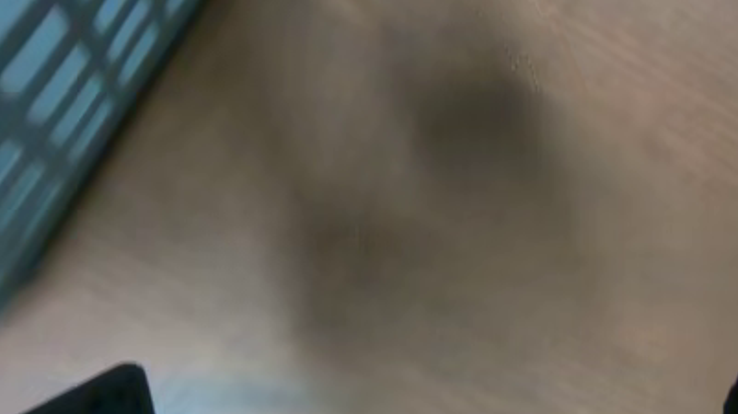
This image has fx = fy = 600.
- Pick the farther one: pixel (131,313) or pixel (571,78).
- That would be pixel (571,78).
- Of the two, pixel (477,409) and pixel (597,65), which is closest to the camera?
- Closer: pixel (477,409)
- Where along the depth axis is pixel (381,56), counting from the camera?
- The depth is 32.1 centimetres.
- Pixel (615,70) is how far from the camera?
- Depth: 33.6 centimetres.
